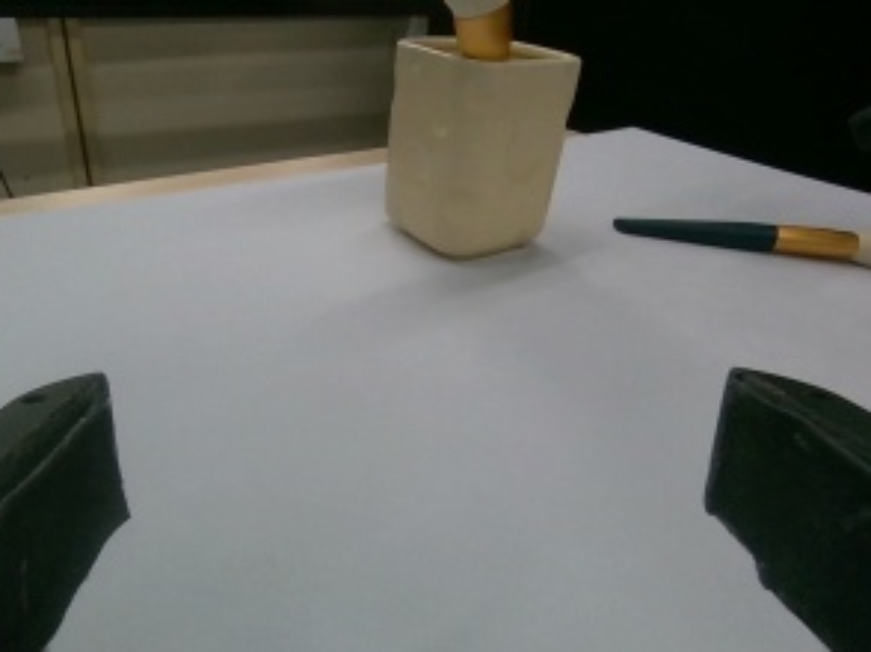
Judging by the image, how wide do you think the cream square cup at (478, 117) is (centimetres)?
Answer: 9.8 centimetres
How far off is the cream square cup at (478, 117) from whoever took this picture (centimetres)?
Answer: 32.6 centimetres
